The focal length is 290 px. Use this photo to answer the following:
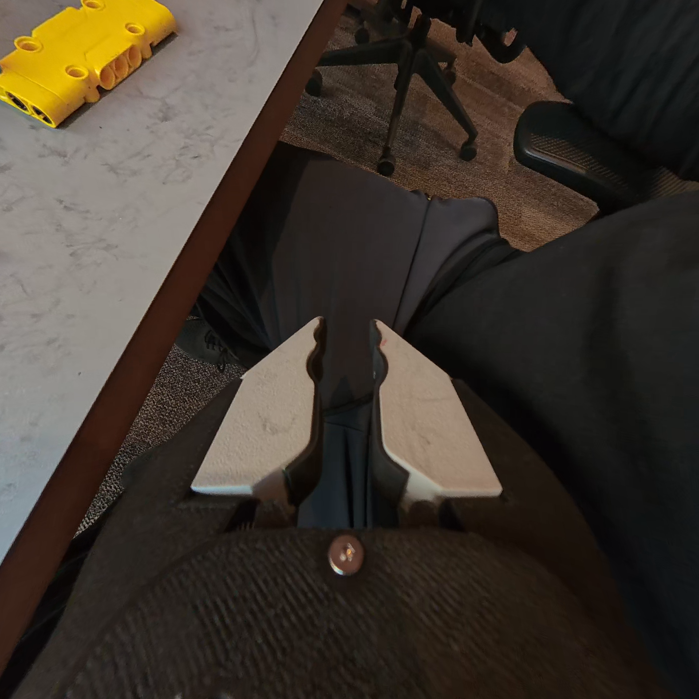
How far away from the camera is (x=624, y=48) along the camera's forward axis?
203mm

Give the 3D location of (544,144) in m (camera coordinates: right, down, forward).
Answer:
(0.170, -0.179, 0.255)

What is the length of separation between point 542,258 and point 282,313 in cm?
17.2

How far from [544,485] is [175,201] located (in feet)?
0.47

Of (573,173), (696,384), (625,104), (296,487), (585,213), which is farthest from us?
(585,213)

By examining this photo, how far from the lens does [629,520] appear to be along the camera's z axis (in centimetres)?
9.8

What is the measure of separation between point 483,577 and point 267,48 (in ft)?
0.70

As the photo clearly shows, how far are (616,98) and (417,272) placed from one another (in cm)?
19.7

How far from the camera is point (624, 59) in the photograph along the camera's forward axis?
20.6 cm

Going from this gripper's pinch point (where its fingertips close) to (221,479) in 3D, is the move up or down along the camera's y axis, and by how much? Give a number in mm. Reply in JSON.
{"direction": "down", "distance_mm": 44}

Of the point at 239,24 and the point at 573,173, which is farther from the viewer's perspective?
the point at 573,173

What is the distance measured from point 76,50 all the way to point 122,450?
750 mm

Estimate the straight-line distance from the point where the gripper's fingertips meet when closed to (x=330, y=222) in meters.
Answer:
0.12

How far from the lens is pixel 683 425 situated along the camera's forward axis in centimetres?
9.4

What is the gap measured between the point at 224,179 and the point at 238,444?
0.10 metres

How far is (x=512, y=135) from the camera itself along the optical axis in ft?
4.25

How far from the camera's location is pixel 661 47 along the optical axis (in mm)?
193

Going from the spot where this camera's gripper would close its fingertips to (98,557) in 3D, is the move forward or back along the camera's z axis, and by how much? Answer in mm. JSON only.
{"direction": "back", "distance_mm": 100}

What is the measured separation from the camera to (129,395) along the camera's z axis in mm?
100

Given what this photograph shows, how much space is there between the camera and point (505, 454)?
0.232ft

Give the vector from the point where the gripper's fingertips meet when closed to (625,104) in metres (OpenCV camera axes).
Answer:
(0.209, -0.171, 0.070)

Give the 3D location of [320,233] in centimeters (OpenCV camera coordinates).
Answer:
(-2.3, -9.2, 23.3)

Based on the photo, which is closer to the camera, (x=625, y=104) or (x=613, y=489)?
(x=613, y=489)

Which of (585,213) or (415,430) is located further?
(585,213)

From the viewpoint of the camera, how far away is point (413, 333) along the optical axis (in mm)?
213

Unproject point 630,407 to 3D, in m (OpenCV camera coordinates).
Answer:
(0.101, 0.021, 0.106)

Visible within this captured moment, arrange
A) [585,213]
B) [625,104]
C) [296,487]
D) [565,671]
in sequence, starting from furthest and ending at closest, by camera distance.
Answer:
[585,213] > [625,104] > [296,487] > [565,671]
